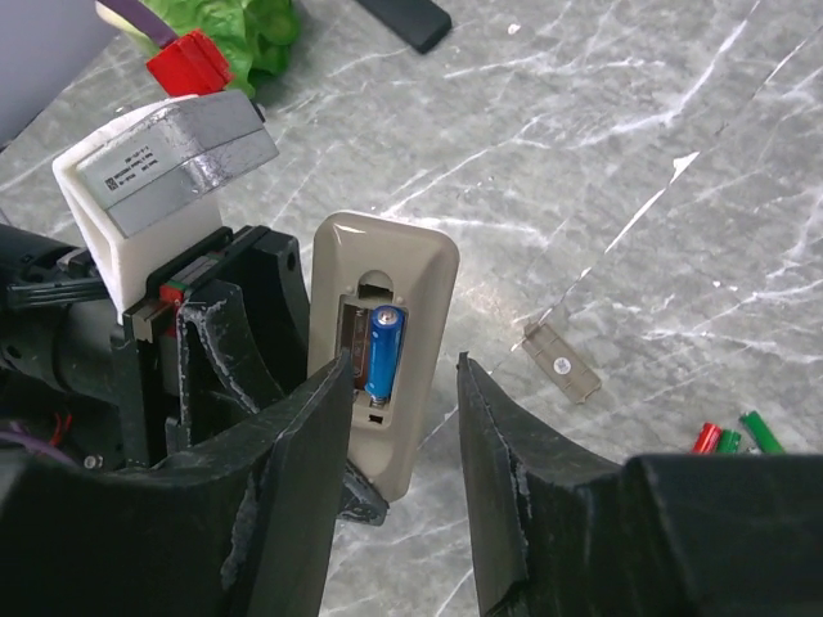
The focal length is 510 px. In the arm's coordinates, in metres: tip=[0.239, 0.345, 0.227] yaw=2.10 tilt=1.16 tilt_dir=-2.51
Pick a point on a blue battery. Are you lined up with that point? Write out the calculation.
Blue battery: pixel (387, 318)
Where the gripper would land if it went straight down: (431, 383)
Error right in the image ≈ -0.009 m
Error up in the image ≈ 0.019 m
Image right, in the arm's axes = (cos(yaw), sin(yaw)) = (cos(2.10), sin(2.10)) = (-0.505, 0.863)
Image up, in the arm's axes = (-sin(yaw), cos(yaw)) = (-0.863, -0.505)
Move = error right · image right + error up · image up = -0.009 · (-0.505, 0.863) + 0.019 · (-0.863, -0.505) = (-0.012, -0.017) m
New position = tip + move = (0.239, 0.345) + (-0.012, -0.017) = (0.227, 0.328) m
Distance to move = √((-0.012)² + (-0.017)²) = 0.021 m
Lined up (within 0.02 m)? 0.021 ≥ 0.02, so no
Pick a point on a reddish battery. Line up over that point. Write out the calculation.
Reddish battery: pixel (710, 436)
Where the gripper would land if it went straight down: (431, 383)
Error right in the image ≈ 0.139 m
Error up in the image ≈ -0.018 m
Image right, in the arm's axes = (cos(yaw), sin(yaw)) = (cos(2.10), sin(2.10)) = (-0.505, 0.863)
Image up, in the arm's axes = (-sin(yaw), cos(yaw)) = (-0.863, -0.505)
Move = error right · image right + error up · image up = 0.139 · (-0.505, 0.863) + (-0.018) · (-0.863, -0.505) = (-0.055, 0.129) m
New position = tip + move = (0.239, 0.345) + (-0.055, 0.129) = (0.184, 0.474) m
Distance to move = √((-0.055)² + 0.129²) = 0.140 m
Already lined up (within 0.02 m)? 0.140 ≥ 0.02, so no
